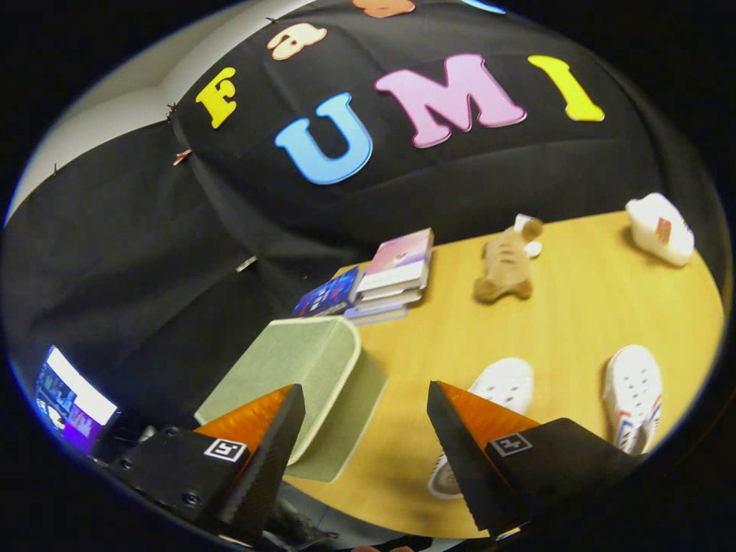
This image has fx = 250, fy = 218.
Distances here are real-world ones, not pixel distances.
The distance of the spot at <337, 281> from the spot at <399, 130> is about 55.5 centimetres.
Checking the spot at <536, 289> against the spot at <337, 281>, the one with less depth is the spot at <536, 289>.
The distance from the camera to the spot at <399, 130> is 61.3 centimetres.
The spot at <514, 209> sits 63.8 centimetres from the camera.
